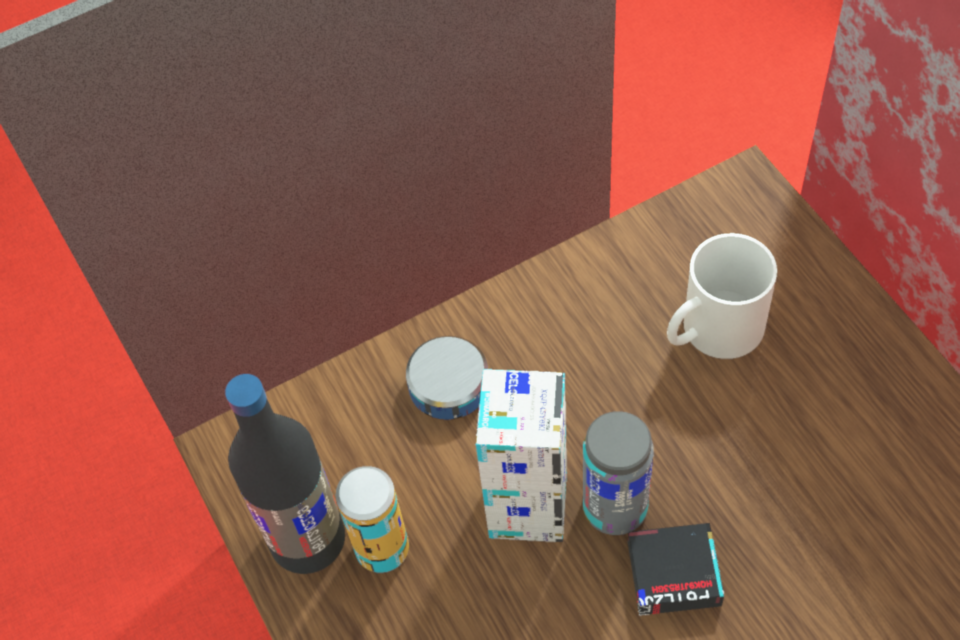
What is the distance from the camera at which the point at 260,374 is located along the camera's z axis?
79.10 inches

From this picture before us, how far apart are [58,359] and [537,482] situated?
5.288ft

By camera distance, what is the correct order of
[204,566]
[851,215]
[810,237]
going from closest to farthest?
[810,237] < [851,215] < [204,566]

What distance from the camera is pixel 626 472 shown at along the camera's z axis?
1223 mm

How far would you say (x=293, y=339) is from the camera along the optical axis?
78.13 inches

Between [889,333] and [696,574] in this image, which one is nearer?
[696,574]

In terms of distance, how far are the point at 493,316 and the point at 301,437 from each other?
0.355 meters

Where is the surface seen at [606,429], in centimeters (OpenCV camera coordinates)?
(11.4, 9.9, 123.8)

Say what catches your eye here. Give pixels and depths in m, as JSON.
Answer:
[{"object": "box", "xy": [523, 454], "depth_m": 1.183}, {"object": "can", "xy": [446, 377], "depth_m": 1.406}]

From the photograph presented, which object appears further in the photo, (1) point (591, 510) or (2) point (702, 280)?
(2) point (702, 280)

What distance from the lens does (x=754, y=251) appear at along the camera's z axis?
4.588 feet

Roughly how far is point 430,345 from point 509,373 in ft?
0.763

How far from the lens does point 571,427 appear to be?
1.406 meters

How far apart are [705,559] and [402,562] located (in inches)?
11.44

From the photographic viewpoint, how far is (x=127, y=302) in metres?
1.734

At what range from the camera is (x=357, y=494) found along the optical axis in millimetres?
1234

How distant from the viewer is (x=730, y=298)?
1.472m

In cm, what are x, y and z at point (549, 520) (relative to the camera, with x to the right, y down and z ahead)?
(6.6, 18.9, 129.8)
